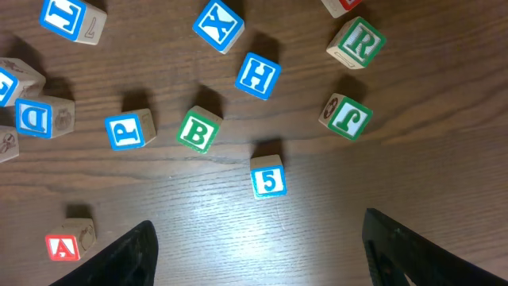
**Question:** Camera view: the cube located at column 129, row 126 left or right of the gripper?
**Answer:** left

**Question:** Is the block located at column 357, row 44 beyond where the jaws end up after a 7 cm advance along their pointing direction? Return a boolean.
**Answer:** true

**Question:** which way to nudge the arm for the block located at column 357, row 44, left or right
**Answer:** right

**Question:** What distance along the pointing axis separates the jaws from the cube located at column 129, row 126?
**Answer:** roughly 13.3 cm

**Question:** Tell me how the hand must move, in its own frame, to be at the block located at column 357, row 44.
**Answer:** right 8.4 cm, then up 5.7 cm, then forward 14.7 cm

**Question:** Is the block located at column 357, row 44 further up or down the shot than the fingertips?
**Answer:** up

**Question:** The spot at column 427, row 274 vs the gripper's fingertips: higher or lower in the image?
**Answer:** lower

